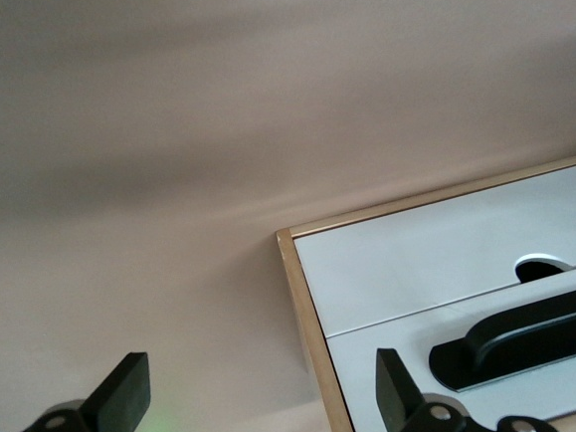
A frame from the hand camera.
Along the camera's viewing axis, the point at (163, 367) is 0.433 meters out.
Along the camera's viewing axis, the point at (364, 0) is 0.243 meters out.
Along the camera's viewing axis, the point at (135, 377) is 0.138 meters out.
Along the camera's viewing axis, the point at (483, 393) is 0.214 meters out.
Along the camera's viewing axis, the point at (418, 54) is 0.273 meters out.
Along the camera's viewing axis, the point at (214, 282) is 0.367 meters out.
